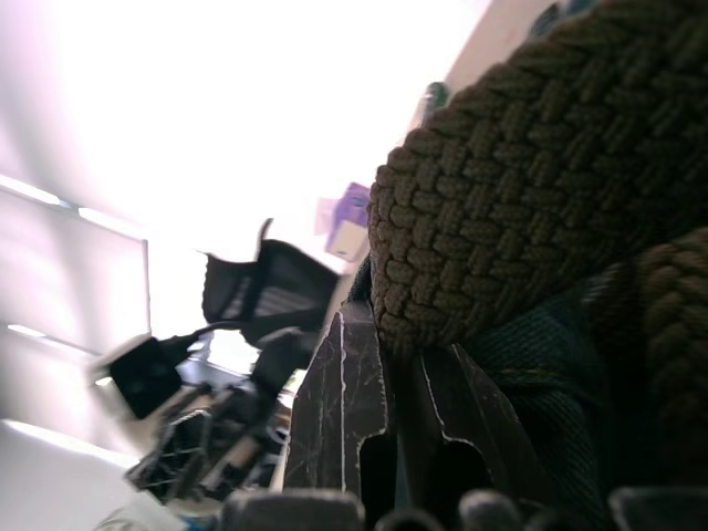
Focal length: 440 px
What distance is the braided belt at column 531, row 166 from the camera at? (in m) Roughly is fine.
Estimated at 0.06 metres.

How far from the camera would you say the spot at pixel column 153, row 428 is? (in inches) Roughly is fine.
Approximately 10 inches.

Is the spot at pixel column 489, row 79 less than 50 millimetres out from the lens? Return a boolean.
False

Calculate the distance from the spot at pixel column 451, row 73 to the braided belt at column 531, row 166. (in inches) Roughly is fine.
That's roughly 26 inches.

